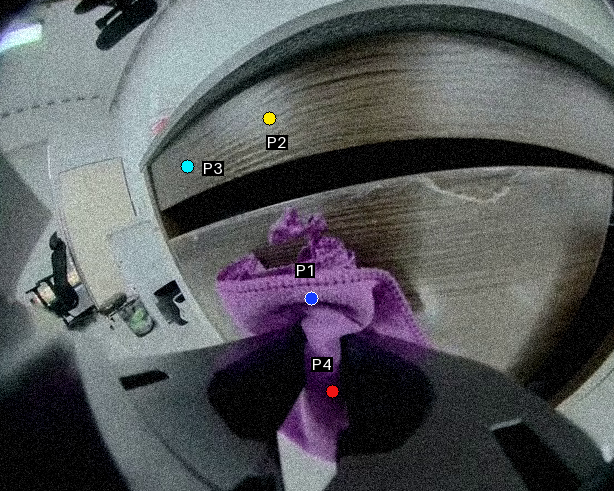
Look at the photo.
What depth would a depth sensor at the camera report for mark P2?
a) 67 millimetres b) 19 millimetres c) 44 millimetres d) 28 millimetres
a
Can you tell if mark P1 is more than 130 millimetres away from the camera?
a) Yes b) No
b
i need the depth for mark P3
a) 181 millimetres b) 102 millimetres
b
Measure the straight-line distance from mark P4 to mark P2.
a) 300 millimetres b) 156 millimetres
b
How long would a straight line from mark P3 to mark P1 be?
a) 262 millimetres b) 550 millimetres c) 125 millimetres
c
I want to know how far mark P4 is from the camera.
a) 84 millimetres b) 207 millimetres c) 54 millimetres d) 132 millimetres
a
